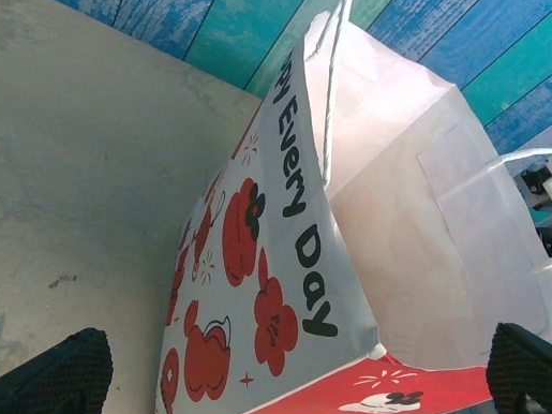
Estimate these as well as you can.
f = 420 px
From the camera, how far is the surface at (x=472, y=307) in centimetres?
23.8 centimetres

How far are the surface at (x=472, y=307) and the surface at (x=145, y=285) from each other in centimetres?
26.9 centimetres

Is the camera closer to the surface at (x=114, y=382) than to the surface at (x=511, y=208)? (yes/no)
No

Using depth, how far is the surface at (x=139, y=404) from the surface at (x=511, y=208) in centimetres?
30.0 centimetres

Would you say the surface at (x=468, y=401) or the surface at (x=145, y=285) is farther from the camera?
The surface at (x=145, y=285)

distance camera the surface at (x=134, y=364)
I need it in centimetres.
33.9 centimetres

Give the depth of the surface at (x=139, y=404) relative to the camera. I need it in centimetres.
32.6 centimetres

